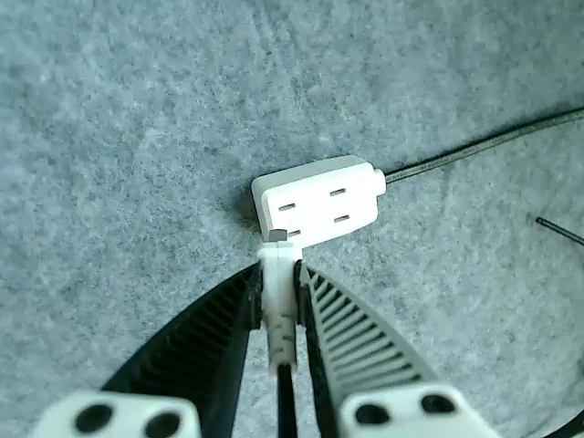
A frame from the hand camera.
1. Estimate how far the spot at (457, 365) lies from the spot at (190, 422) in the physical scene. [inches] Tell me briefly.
About 9.0 inches apart.
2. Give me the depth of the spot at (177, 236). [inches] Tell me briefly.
Somewhere near 7.0 inches.
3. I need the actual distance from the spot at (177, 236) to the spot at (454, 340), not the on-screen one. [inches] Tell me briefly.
Approximately 6.9 inches.
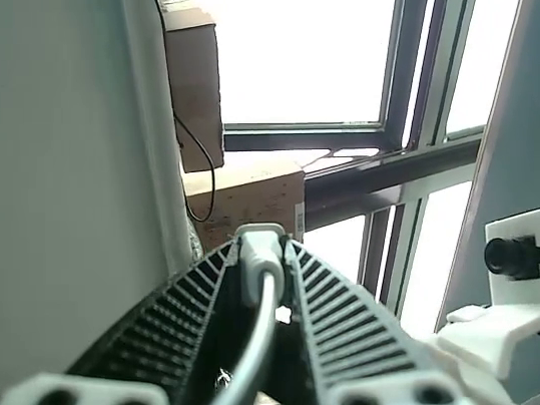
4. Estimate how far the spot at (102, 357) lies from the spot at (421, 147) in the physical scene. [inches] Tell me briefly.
About 37.9 inches apart.
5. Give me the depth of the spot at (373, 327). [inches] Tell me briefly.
Somewhere near 3.6 inches.
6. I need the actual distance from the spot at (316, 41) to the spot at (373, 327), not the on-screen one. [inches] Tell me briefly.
Approximately 30.5 inches.
